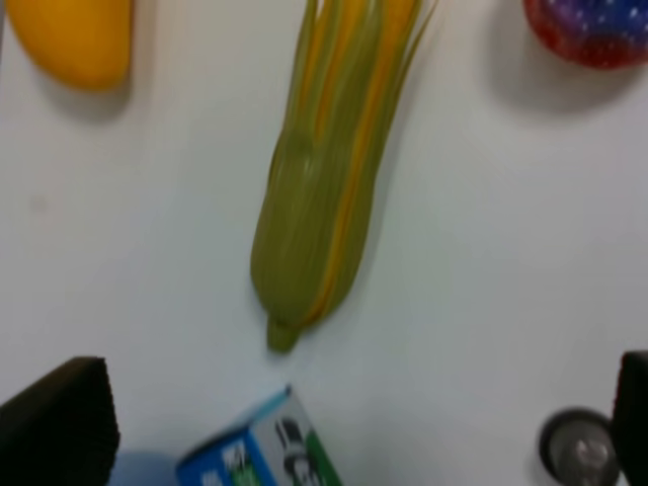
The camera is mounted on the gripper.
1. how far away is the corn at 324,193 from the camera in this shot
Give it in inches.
Around 9.6 in.
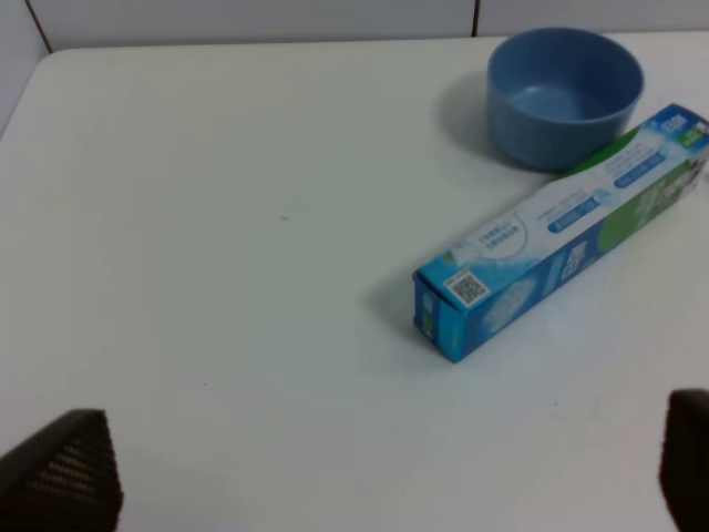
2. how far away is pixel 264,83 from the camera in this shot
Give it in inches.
Around 23.4 in.
